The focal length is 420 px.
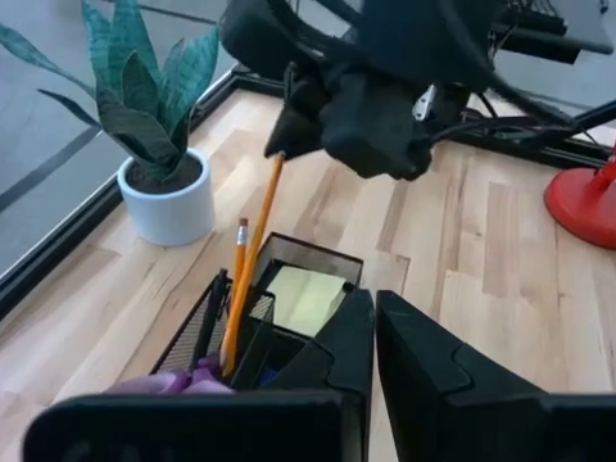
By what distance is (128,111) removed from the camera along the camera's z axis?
0.35 m

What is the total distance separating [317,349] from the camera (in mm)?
72

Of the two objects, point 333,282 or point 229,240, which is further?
point 229,240

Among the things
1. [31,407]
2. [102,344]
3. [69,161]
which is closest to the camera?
[31,407]

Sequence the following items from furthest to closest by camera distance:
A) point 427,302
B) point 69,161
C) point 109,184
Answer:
point 69,161 > point 109,184 > point 427,302

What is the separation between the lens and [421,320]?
0.08 m

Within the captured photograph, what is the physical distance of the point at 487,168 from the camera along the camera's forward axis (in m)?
0.62

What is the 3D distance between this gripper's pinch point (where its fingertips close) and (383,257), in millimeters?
386

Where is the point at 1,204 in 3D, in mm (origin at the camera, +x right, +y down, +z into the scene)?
(-1294, -111, 1844)

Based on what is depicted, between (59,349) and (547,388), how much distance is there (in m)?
0.46

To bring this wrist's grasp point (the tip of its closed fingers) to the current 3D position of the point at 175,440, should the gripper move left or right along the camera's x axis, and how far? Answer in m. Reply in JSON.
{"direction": "left", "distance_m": 0.029}

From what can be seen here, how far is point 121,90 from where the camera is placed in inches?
14.94

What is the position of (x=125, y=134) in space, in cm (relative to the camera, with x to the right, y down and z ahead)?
(-16.2, -8.6, 38.2)

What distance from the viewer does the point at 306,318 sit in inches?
16.05

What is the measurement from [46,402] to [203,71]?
31.5cm

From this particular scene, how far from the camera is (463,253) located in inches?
19.60

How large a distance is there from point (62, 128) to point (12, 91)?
491 millimetres

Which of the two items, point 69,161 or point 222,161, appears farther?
point 69,161

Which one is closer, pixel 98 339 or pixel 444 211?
pixel 98 339

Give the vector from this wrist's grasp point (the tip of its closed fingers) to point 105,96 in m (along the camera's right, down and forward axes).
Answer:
(-0.178, -0.127, 0.234)

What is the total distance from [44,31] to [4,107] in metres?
0.93

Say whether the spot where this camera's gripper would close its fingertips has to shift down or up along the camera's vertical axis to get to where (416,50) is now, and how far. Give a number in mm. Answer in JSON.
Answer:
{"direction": "up", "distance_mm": 105}

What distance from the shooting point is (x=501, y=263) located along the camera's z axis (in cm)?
48.8

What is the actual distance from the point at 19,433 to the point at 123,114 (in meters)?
0.27

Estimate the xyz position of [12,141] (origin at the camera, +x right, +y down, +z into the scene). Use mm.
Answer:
(-1445, -437, 2131)

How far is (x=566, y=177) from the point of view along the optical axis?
57.1 cm

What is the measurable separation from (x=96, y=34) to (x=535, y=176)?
59.2cm
